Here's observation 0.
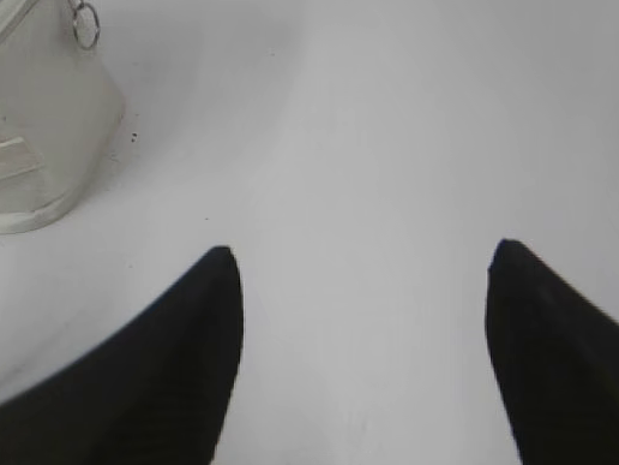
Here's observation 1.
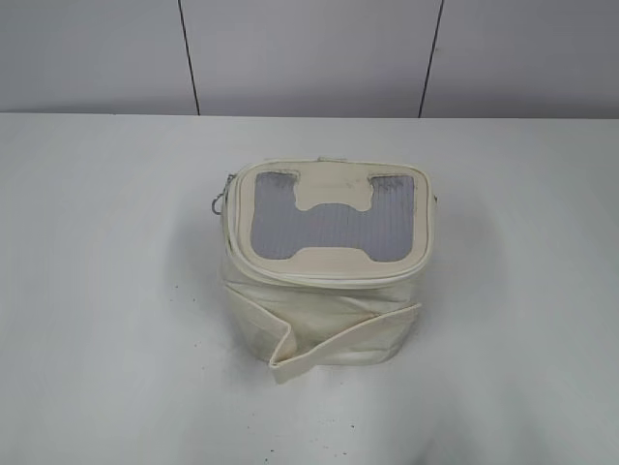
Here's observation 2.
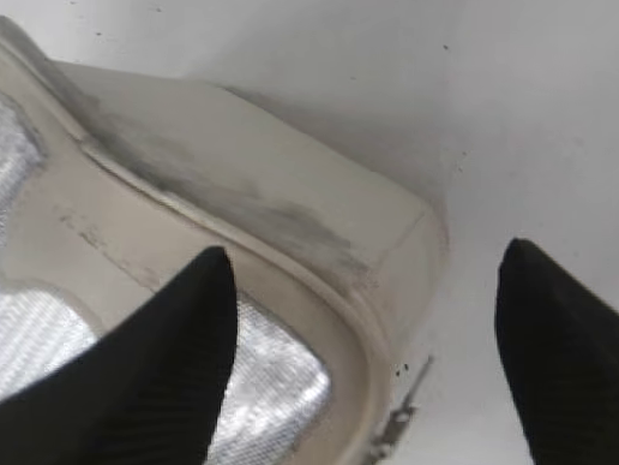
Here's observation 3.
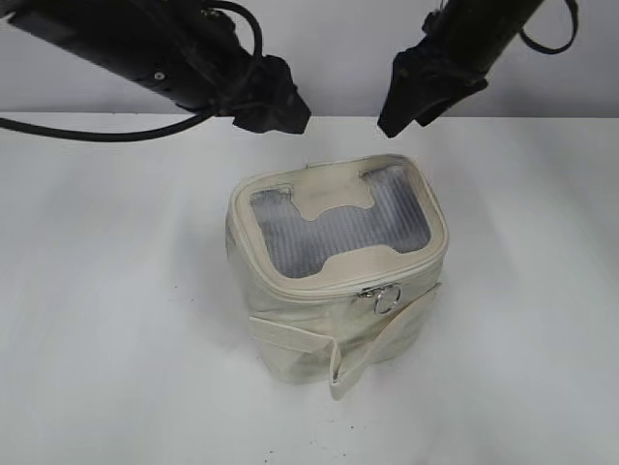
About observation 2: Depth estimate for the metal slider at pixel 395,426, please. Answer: Approx. 289 mm
